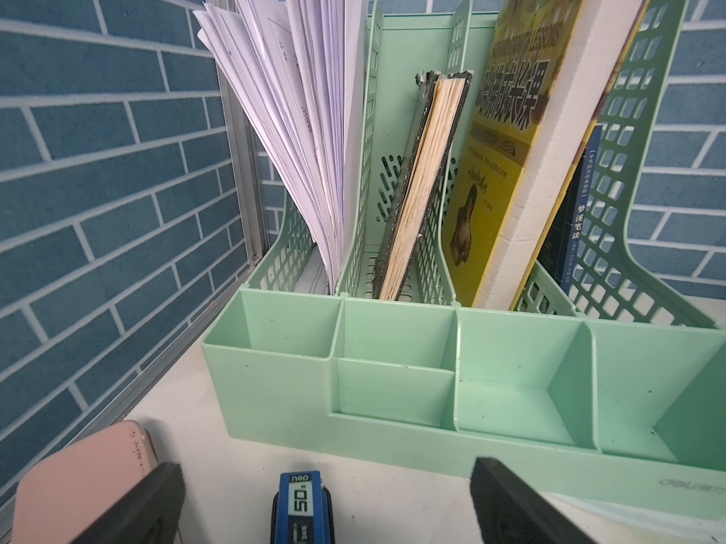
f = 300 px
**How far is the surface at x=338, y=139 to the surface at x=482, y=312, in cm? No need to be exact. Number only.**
15

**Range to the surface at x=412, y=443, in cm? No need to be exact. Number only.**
20

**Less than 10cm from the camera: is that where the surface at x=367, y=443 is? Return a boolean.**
false

